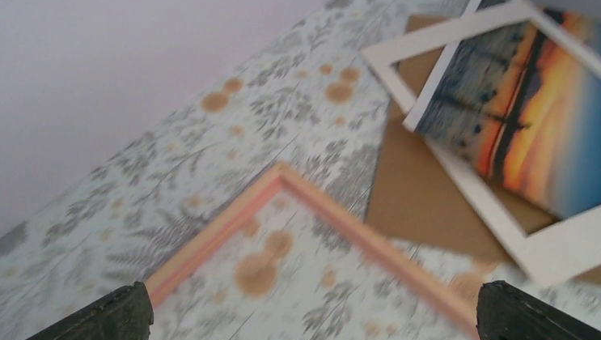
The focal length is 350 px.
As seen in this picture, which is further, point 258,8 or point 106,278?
point 258,8

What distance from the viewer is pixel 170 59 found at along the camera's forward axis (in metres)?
0.458

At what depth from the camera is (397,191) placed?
0.411 m

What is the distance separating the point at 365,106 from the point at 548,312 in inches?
17.33

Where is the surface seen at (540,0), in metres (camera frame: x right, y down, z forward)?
(0.418, -0.295, 0.602)

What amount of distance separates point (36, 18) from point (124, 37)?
0.281 ft

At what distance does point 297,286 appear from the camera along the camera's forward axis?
36.3 cm

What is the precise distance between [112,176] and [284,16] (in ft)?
1.170

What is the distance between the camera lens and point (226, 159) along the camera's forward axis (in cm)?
45.7

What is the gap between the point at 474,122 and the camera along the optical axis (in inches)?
17.94

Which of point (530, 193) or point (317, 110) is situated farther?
point (317, 110)

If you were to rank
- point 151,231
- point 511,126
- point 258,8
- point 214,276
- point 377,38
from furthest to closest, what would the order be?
point 377,38 > point 258,8 > point 511,126 > point 151,231 > point 214,276

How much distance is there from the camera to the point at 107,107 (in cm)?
42.9

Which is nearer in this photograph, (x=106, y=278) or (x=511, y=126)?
(x=106, y=278)

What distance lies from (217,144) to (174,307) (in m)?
0.210

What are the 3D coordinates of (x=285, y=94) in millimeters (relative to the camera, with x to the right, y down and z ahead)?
(-21, -110, 513)

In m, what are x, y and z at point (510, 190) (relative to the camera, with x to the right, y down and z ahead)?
(0.241, 0.024, 0.396)

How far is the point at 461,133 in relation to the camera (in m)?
0.445

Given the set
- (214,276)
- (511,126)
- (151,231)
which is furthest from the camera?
(511,126)

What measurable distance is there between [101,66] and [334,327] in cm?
37.8

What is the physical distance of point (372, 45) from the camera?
0.559m

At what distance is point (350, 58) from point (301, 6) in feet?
0.437

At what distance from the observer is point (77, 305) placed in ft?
1.205
